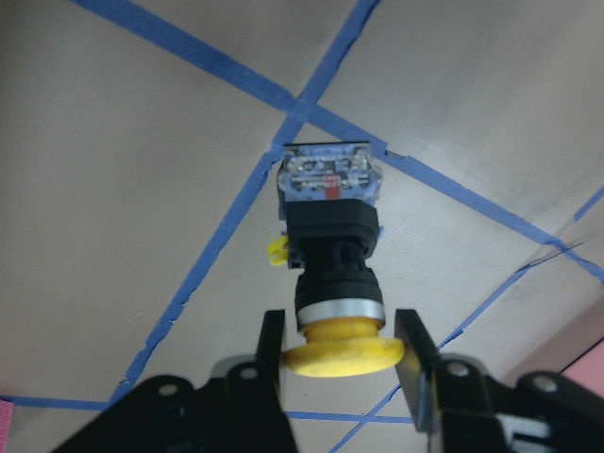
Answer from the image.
1. Where along the depth axis is the point at (318, 272), counting from the camera (centimeters)?
The camera is 14.0 centimeters from the point at (318, 272).
2. please estimate depth for the point at (139, 70)
Give it in centimeters.
Around 17.4 centimeters.
3. How far back from the lens is the point at (88, 385) (centimeters)?
The depth is 27.7 centimeters.
4. How far off is the point at (68, 232) from whoever took this picture (centimeters)?
Around 20.8 centimeters.
5. I want to know how far the point at (139, 70) is from the point at (68, 232). Give it in centimeters.
Estimated: 8.7 centimeters.
6. How far does the point at (58, 346) lie from the point of view of this shot (centimeters)?
The camera is 25.0 centimeters from the point at (58, 346).
